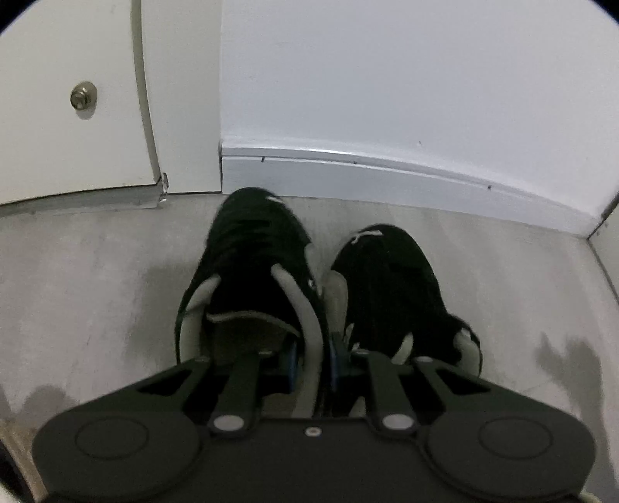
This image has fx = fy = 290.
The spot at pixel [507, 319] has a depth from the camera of 0.283 meters.
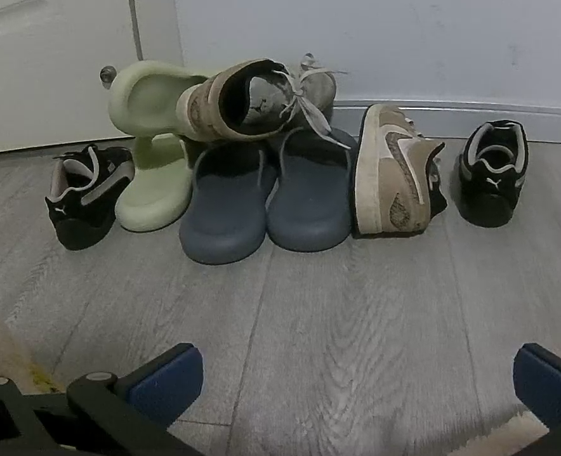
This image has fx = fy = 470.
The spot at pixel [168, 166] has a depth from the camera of 0.656 meters.
